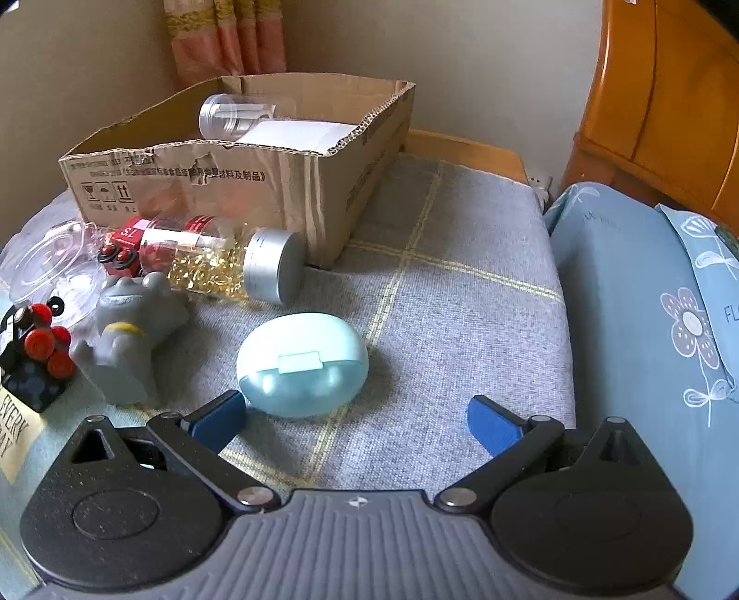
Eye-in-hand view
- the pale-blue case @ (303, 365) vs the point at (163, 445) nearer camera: the point at (163, 445)
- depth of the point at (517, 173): 322 mm
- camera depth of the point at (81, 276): 206 mm
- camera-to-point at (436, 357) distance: 171 mm
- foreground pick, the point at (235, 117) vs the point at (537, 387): the point at (537, 387)
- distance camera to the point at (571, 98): 575 mm
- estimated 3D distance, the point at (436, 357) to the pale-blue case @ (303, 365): 71 mm
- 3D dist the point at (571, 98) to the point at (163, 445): 930 mm
